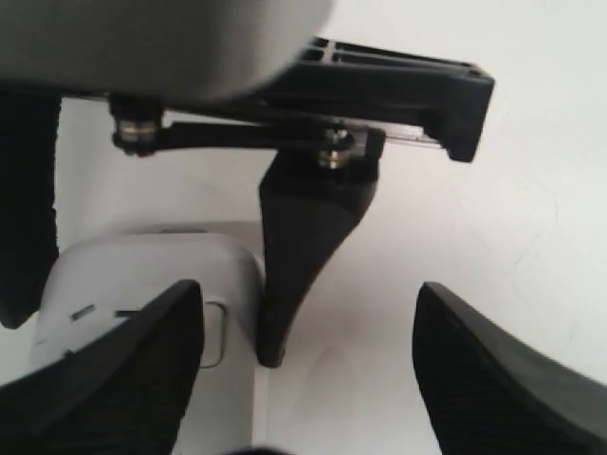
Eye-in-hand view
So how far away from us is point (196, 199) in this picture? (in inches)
About 7.5in.
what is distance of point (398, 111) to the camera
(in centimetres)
About 11.1cm.
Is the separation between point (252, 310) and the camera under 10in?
Yes.
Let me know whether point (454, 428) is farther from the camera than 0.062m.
Yes.
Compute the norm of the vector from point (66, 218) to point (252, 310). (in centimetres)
About 9.5cm.
